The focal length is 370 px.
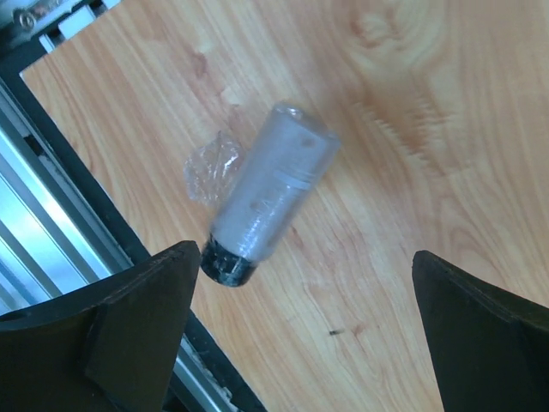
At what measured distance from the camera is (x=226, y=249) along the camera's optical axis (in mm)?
181

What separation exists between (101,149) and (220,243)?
8.7 centimetres

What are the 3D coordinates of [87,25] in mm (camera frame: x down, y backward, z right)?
(-88, -187, -91)

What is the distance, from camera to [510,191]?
18.1 centimetres

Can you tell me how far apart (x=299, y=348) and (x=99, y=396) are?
168mm

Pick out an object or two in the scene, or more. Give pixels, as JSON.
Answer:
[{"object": "clear bottle", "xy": [272, 196]}]

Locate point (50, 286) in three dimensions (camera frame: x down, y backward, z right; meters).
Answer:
(0.050, -0.242, -0.140)

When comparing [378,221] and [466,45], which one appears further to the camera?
[378,221]

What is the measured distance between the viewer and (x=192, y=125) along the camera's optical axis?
0.642 feet

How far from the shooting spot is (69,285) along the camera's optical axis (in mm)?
241

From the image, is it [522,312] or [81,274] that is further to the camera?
[81,274]

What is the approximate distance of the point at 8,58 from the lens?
0.693ft

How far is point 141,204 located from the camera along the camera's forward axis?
0.216 m

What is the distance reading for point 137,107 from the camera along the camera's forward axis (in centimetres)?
19.7

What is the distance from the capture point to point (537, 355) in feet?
0.210

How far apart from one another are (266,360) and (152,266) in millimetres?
152

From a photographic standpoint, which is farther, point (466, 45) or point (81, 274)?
point (81, 274)

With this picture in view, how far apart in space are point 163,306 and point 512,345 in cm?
9.6
